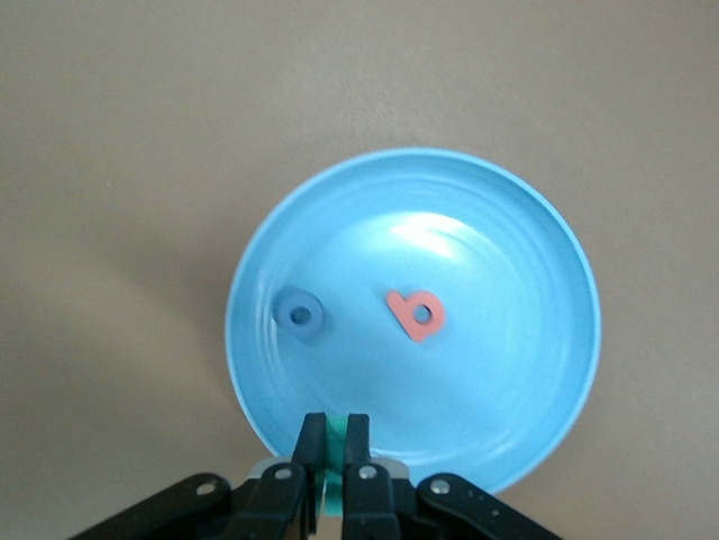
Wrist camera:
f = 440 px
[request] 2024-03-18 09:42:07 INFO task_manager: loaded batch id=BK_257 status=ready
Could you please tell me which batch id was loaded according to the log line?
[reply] The batch id loaded was BK_257.
[request] depth from camera for the blue plate at [539, 384]
[reply] Approx. 9.9 inches.
[request] Depth estimate for point [602, 279], please.
[reply] Approx. 9.9 inches.
[request] Say the depth of point [317, 512].
[reply] Approx. 5.4 inches.
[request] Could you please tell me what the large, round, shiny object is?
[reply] It is a plate.
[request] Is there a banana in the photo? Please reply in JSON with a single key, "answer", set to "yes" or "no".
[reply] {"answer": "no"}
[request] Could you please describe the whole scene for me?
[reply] A round, shiny blue plate sits on a plain beige-grey surface, with two small flat pieces on it: a blue ring-like one on the left and a salmon-pink one with a hole to its right. The black jaws of a gripper reach in from the bottom edge, with something green visible between them.
[request] how about point [533, 168], is it farther than 5 inches from the camera
[reply] Yes.
